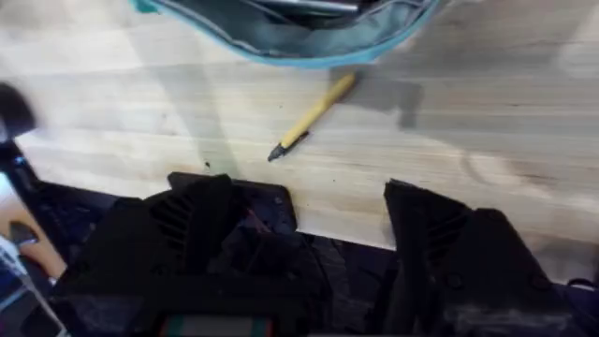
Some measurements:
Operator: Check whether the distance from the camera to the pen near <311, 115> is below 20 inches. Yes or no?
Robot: Yes.
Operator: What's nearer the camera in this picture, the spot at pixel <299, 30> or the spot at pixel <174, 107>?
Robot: The spot at pixel <299, 30>.
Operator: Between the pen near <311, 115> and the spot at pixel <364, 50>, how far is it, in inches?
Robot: 5.4 inches.
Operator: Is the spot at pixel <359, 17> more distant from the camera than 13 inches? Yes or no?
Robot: No.
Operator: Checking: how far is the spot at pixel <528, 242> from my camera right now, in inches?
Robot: 12.2 inches.
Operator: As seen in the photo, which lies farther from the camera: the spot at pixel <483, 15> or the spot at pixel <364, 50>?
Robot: The spot at pixel <483, 15>.
